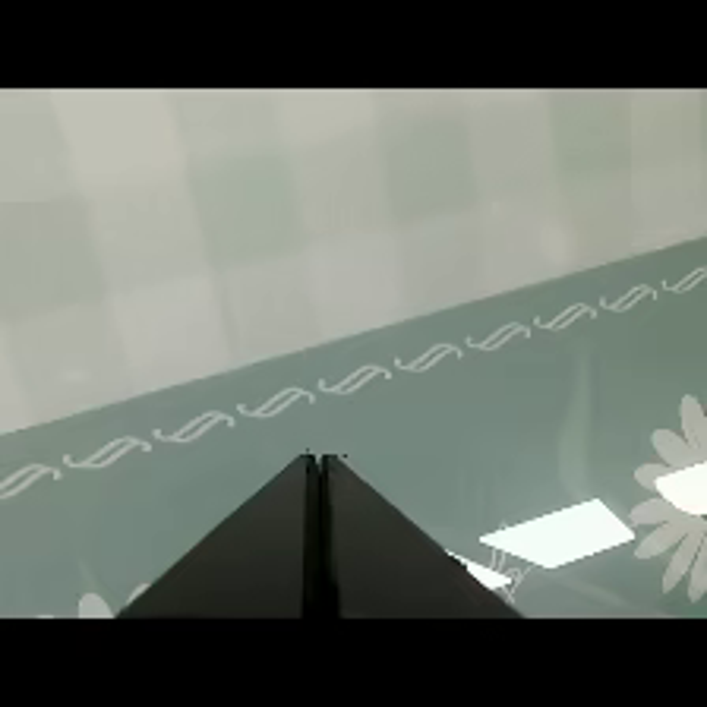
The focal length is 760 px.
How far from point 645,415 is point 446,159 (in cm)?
16.6

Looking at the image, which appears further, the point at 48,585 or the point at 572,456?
the point at 572,456

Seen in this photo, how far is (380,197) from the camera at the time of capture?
31.1 cm

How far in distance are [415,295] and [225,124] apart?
105 mm

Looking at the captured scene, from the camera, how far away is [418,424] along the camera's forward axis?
33.8 cm

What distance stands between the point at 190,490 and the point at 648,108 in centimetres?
26.2

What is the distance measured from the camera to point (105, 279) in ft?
0.932

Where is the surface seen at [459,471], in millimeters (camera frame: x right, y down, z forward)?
(60, 49, 349)

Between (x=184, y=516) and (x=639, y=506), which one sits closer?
(x=184, y=516)

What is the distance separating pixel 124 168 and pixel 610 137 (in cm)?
21.2

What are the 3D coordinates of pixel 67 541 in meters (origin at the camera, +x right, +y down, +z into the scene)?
(-0.103, 0.069, 0.299)

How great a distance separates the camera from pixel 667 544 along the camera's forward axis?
0.398 metres

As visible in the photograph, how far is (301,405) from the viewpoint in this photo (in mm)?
319

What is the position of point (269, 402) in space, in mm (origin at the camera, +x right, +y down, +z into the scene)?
(-25, 15, 314)

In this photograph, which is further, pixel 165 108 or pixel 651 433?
pixel 651 433

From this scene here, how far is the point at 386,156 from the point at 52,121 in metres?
0.128

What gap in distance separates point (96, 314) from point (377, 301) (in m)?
0.114

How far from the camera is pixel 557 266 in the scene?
344 millimetres

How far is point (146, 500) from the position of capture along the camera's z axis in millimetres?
306

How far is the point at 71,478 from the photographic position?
0.967 feet

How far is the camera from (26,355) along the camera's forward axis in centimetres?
28.1
